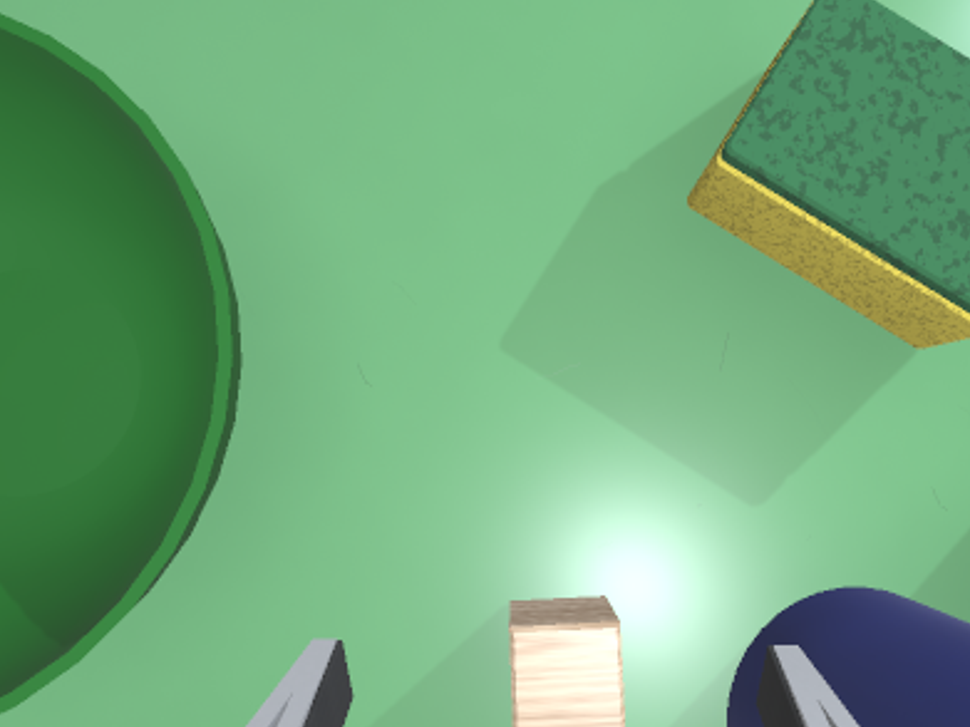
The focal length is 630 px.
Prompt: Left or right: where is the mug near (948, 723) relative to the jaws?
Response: Right

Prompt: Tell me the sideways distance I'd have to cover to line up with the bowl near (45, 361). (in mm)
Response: Left 148 millimeters

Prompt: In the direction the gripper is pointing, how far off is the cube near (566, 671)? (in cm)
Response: 4.2 centimeters

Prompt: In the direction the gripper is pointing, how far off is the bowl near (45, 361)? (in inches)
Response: 3.8 inches

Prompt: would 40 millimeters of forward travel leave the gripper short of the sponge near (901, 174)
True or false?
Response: True

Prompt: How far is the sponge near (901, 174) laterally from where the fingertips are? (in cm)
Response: Right 8.8 centimeters

